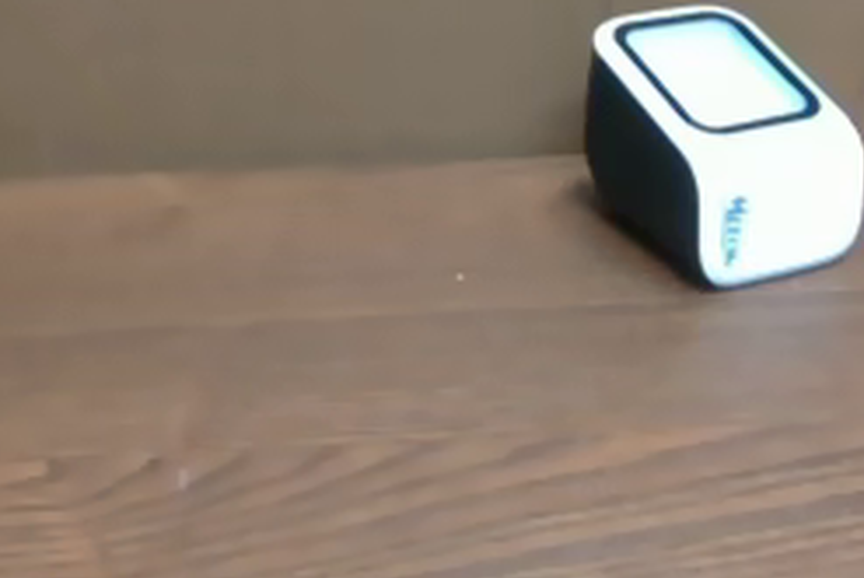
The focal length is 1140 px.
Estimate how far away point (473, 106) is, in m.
0.62
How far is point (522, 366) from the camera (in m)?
0.45
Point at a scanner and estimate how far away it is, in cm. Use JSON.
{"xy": [725, 145], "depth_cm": 47.9}
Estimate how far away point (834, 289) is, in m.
0.49
